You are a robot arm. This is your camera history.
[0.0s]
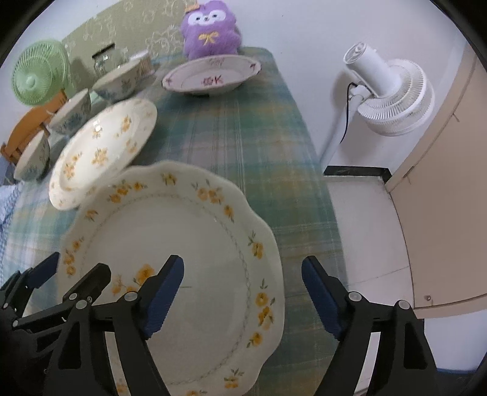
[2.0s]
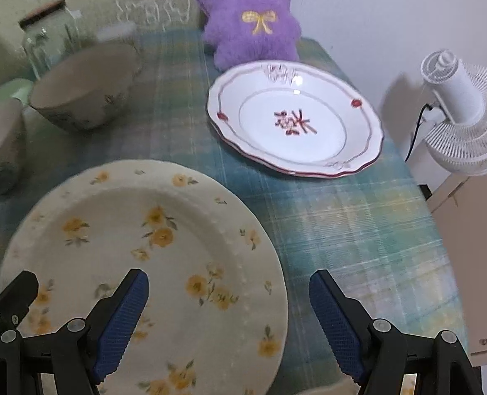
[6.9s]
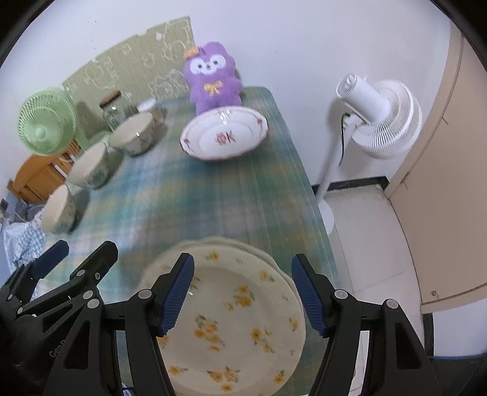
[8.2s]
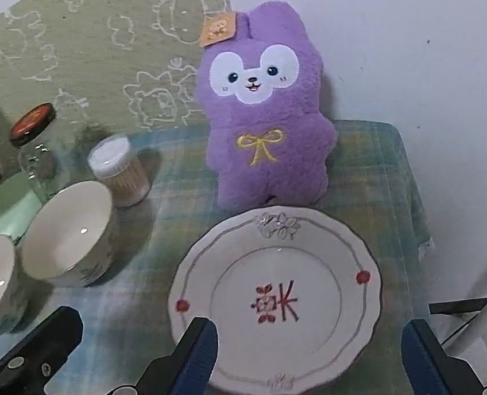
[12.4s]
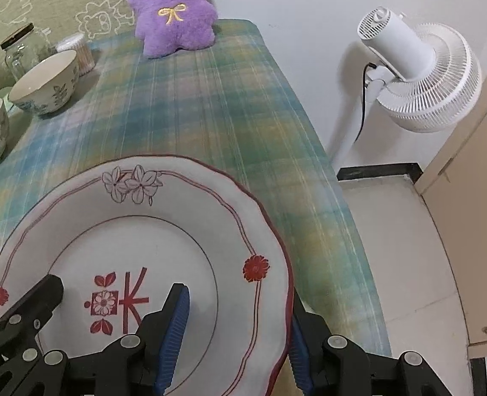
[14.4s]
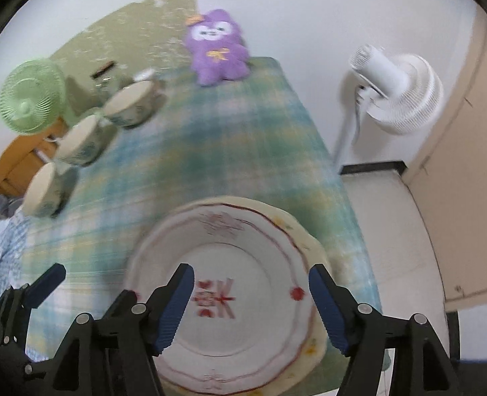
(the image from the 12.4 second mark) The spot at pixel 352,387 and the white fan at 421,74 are 568 mm apart.
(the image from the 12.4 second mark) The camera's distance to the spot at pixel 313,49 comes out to 561 mm.
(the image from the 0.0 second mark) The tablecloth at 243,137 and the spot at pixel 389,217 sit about 1124 mm from each other.
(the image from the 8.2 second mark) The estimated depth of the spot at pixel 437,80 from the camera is 389 mm.
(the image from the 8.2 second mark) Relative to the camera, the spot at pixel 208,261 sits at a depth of 317 mm.
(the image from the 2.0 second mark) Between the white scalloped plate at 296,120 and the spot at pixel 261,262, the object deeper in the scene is the white scalloped plate at 296,120.
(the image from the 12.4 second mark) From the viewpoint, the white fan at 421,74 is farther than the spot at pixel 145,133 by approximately 125 mm.
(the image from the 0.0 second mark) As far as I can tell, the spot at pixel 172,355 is 106 mm from the camera.
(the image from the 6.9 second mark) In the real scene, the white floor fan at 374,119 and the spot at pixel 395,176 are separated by 767 mm, point to point.
